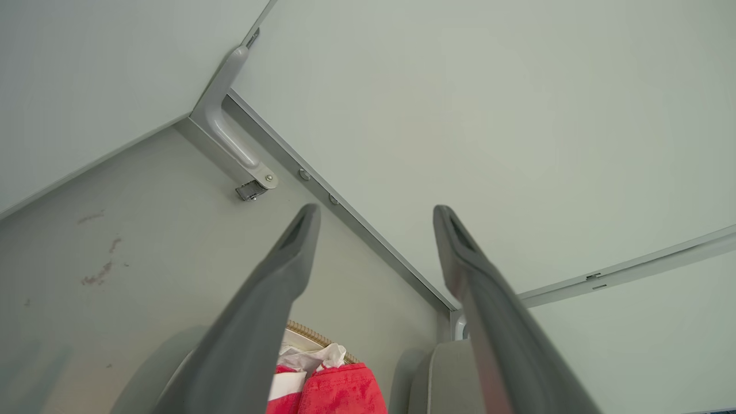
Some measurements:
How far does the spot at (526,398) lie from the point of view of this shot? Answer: 0.052 m
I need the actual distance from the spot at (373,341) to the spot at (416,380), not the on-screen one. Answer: 0.131 m
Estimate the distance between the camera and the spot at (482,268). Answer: 0.079 m
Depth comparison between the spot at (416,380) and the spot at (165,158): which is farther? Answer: the spot at (416,380)
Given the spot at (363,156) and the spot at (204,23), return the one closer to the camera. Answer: the spot at (204,23)
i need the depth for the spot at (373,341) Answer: 0.692 m
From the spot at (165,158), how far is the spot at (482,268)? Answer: 0.615 m
